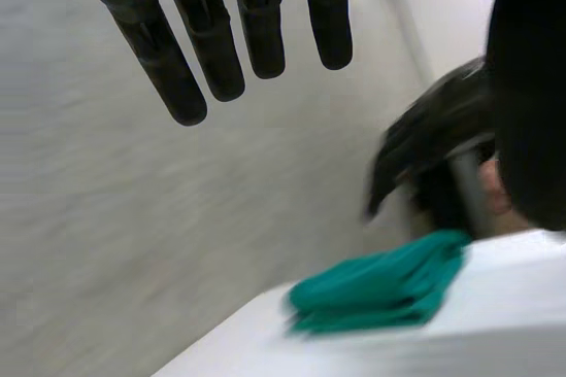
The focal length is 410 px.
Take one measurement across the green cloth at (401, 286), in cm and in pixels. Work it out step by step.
Real span ≈ 24.2 cm
Opposite edges: (293, 320), (460, 268)
Span in the image = √((460 − 293)² + (320 − 268)²) = 175 px
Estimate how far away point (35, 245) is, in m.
0.543
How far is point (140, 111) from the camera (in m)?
0.747
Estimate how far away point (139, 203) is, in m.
0.691
